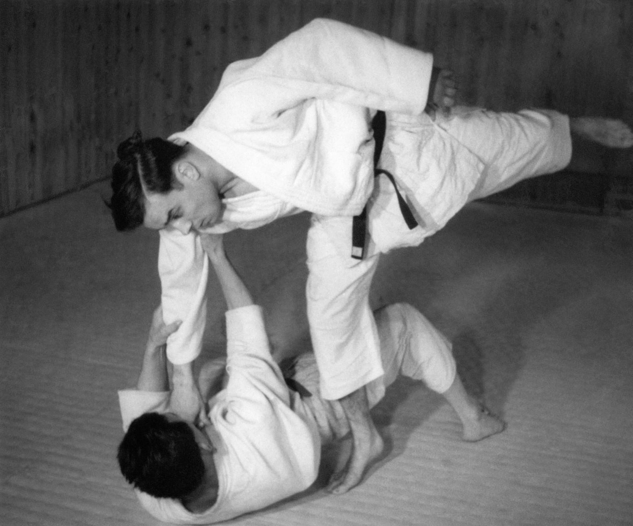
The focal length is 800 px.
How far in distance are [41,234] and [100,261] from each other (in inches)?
21.1

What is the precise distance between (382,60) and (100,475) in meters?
1.21

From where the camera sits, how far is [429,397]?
2396 millimetres

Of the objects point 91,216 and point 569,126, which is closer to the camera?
point 569,126

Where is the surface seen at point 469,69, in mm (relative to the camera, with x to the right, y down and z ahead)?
(923, -1172, 4828)

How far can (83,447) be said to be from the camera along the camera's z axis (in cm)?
210

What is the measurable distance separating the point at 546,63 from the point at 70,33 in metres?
2.78

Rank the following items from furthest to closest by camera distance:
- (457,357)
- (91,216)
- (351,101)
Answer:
1. (91,216)
2. (457,357)
3. (351,101)

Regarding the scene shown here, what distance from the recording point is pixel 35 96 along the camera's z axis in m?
4.32

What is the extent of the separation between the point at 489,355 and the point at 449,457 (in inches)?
24.9

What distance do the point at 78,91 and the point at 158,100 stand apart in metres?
0.85

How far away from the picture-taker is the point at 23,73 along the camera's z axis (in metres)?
4.20

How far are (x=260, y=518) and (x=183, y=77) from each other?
13.7 feet

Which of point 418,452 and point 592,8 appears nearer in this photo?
point 418,452

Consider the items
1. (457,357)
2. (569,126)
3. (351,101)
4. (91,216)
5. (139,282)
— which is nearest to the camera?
(351,101)

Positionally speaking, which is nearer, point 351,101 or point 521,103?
point 351,101

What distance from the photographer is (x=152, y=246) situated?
381 centimetres

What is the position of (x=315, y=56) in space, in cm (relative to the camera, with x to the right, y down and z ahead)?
(0, -43, 167)

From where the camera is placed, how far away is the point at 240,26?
527cm

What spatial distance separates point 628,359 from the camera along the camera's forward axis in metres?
2.63

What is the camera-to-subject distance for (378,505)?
6.20 feet

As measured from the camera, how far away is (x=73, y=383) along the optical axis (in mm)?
2436

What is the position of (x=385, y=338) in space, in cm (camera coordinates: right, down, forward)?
(18, 20, 208)
